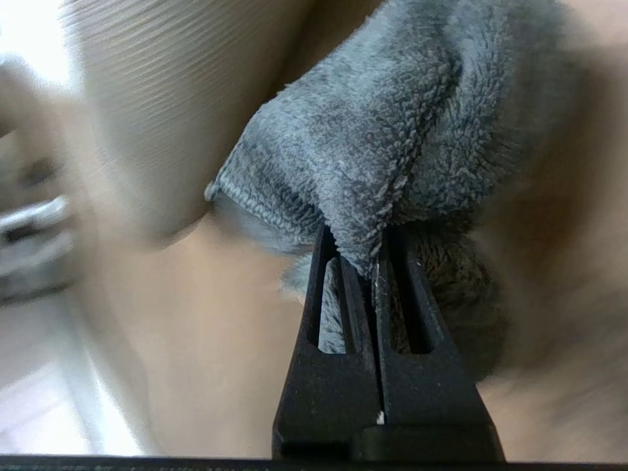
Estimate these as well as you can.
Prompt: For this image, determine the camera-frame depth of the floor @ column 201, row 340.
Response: 52.7 centimetres.

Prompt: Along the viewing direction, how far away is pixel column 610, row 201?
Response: Roughly 16.6 centimetres.

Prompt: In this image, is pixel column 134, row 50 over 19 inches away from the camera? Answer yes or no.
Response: No.

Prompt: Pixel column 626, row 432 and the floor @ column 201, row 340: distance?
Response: It comes to 44.2 centimetres.

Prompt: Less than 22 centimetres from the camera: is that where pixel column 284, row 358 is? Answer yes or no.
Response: No.

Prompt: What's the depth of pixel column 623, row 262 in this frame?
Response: About 17.0 centimetres.

